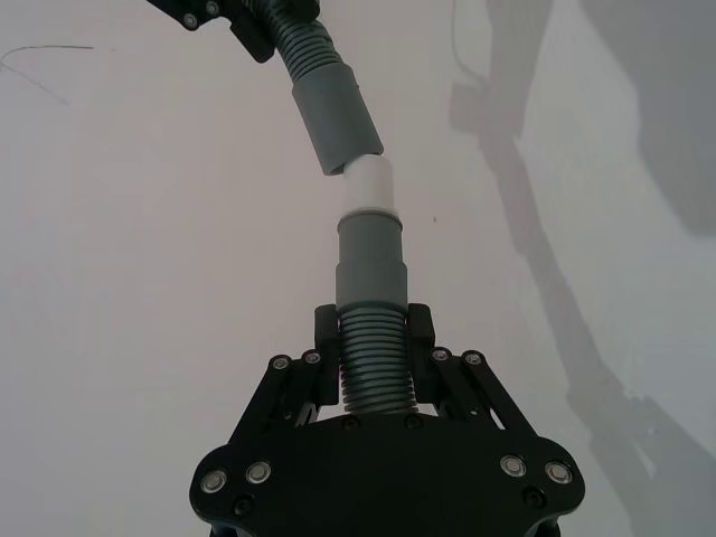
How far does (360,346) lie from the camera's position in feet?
0.480

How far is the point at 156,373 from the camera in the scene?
0.397 m

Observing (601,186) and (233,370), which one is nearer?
(601,186)

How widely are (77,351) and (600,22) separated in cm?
46.4

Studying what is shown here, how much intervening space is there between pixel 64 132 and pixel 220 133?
0.490ft

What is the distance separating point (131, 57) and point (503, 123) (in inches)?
12.03

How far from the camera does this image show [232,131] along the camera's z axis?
1.120ft

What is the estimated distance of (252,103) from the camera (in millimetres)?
333

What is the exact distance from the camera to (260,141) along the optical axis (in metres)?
0.338

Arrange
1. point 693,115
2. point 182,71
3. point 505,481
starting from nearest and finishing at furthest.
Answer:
point 505,481 < point 693,115 < point 182,71

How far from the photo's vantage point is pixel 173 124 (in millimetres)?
352

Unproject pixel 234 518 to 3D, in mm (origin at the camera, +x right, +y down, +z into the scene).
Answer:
(-24, 49, 86)

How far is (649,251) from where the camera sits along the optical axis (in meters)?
0.160

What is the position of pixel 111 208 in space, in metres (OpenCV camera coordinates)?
(-0.213, -0.054, 0.379)

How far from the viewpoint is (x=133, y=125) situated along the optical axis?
0.361 metres

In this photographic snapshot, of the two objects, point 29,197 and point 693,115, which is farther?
point 29,197

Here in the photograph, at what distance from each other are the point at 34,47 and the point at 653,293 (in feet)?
1.555
